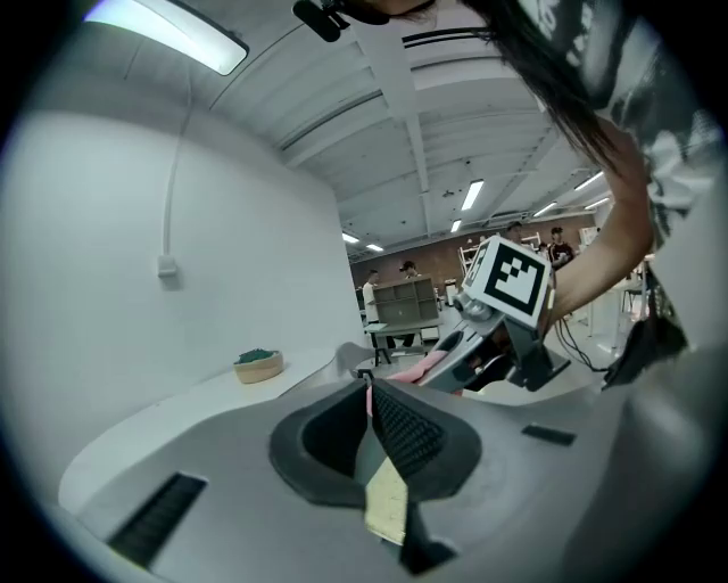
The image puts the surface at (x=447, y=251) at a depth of 16.0 feet.
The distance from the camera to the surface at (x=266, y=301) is 3.7 feet.
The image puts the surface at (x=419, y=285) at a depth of 7.8 feet.
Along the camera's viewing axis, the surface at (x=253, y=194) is 3.6 feet out.
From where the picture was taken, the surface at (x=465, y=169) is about 7.4 feet away.
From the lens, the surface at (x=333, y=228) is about 7.3 feet away.
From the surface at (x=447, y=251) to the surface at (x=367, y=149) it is 13.1 feet.
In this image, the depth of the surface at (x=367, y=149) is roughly 5.8 feet.
